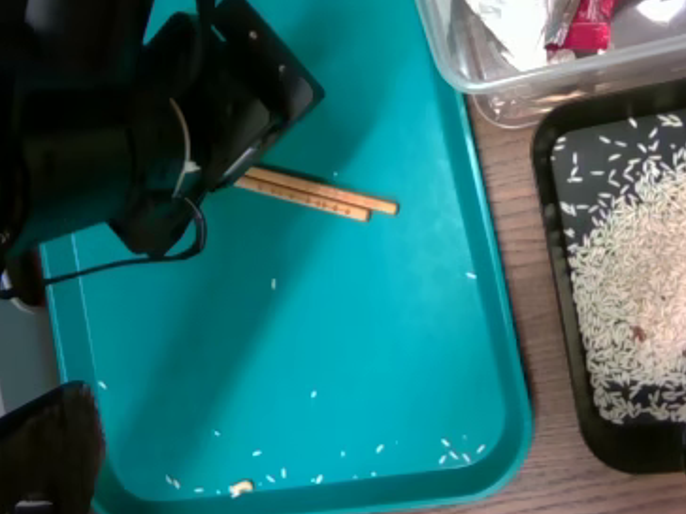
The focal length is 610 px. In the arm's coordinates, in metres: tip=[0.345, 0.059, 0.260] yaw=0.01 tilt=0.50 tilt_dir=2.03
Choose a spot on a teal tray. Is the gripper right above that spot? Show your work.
Teal tray: at (310, 347)
Spot straight below the gripper: (496, 267)
Gap right in the image ≈ -0.116 m
Gap up in the image ≈ -0.055 m
Image right, in the arm's axes = (cos(yaw), sin(yaw)) = (cos(0.01), sin(0.01)) = (1.000, 0.010)
Image up, in the arm's axes = (-sin(yaw), cos(yaw)) = (-0.010, 1.000)
Move = gap right × image right + gap up × image up = -0.116 × (1.000, 0.010) + (-0.055) × (-0.010, 1.000) = (-0.115, -0.056) m
New position = tip + move = (0.345, 0.059) + (-0.115, -0.056) = (0.230, 0.003) m
Length of the move = √((-0.115)² + (-0.056)²) = 0.128 m
Lined up (within 0.02 m)? 0.128 ≥ 0.02, so no
